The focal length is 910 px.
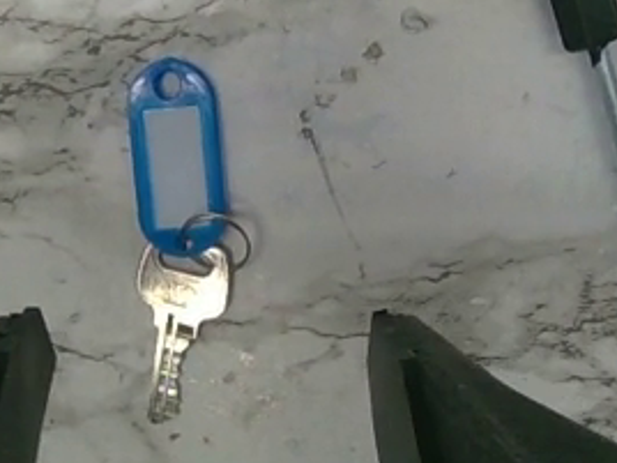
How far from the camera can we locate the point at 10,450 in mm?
123

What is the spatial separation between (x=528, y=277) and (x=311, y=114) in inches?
2.53

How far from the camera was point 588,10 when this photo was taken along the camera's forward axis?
0.619 feet

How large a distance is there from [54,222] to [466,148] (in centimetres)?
10.7

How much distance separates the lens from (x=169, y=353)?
0.237m

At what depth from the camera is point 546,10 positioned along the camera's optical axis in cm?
20.4

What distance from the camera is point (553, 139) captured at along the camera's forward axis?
211 mm

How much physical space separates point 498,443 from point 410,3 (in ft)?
0.456

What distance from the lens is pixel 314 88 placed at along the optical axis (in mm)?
216

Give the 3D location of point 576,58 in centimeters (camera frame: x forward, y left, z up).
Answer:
(20.6, -6.0, 3.9)

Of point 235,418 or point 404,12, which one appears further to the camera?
point 235,418

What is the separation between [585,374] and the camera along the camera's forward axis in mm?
222

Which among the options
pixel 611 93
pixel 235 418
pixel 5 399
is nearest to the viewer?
pixel 5 399

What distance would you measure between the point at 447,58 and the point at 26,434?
0.128m

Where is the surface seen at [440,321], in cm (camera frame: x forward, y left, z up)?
(22.5, -3.2, -2.2)

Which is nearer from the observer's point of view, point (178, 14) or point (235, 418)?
point (178, 14)

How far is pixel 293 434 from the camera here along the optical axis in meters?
0.237

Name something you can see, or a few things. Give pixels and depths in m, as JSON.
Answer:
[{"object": "blue tag", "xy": [169, 148], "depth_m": 0.222}]
